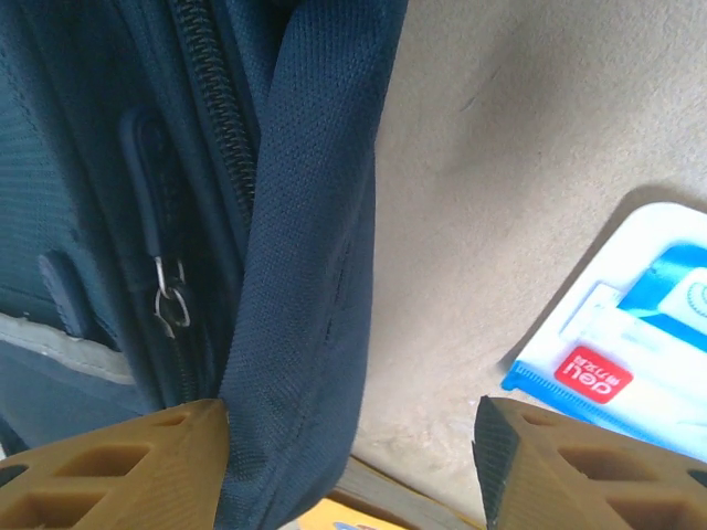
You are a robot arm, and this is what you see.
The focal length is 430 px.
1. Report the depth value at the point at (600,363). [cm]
13.3 cm.
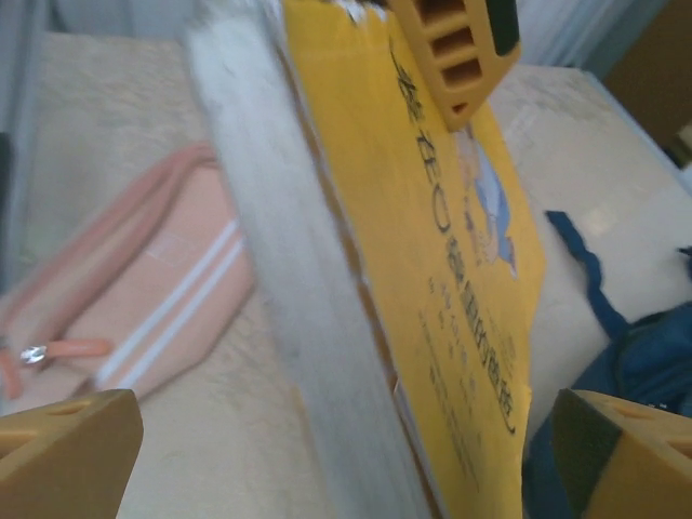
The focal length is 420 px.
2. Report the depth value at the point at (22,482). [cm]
6.2 cm.
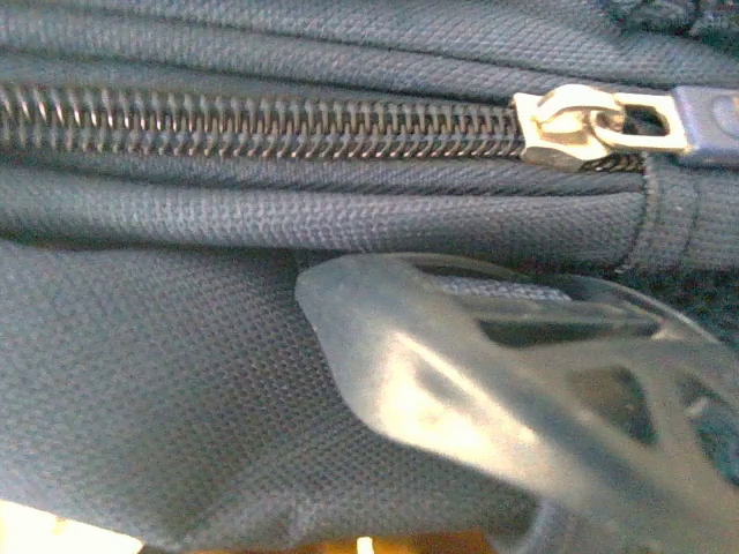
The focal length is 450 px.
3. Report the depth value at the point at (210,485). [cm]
6.4 cm.
